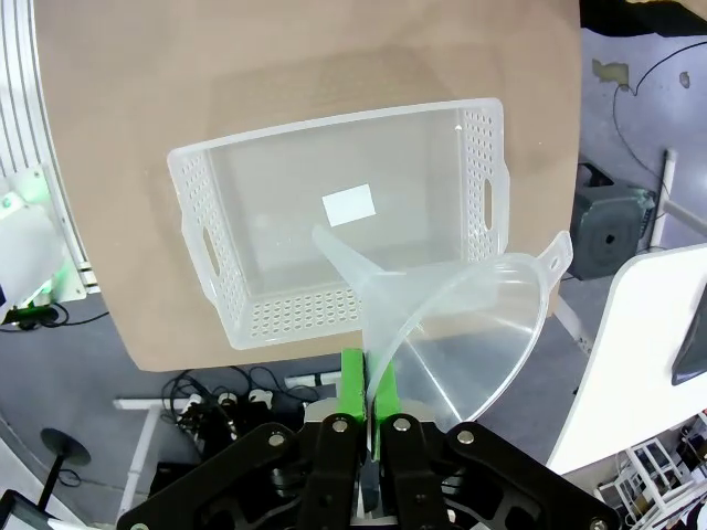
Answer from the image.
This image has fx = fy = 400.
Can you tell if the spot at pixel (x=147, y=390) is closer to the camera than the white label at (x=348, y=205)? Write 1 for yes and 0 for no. 0
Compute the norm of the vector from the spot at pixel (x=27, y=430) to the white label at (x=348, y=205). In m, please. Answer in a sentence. A straight line from the spot at pixel (x=27, y=430) to the white label at (x=348, y=205) would be 2.752 m long.
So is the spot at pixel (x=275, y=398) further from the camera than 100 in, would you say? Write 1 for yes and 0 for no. 0
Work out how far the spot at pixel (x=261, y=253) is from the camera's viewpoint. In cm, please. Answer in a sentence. The distance between the lens and the spot at pixel (x=261, y=253) is 43.2 cm.
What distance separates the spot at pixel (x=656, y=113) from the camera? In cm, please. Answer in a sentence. From the lens, the spot at pixel (x=656, y=113) is about 126.1 cm away.
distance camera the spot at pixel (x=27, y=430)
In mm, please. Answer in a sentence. The estimated depth of the spot at pixel (x=27, y=430) from the camera is 1796 mm.
